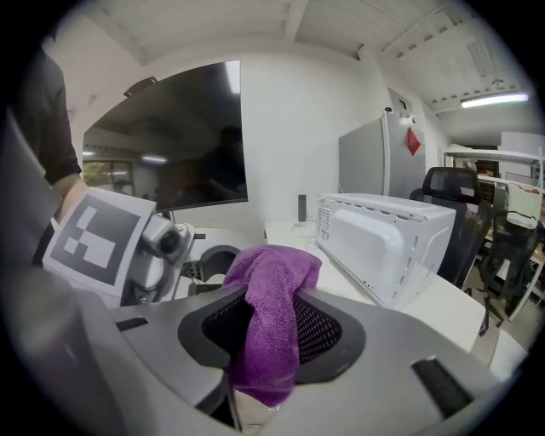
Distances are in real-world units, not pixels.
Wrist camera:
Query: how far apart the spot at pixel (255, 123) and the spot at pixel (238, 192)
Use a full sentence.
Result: The real-world distance between the spot at pixel (255, 123) and the spot at pixel (238, 192) is approximately 29.4 in.
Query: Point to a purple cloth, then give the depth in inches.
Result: (273, 277), 3.5 in
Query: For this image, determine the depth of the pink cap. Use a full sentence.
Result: I can't find the pink cap in this picture.
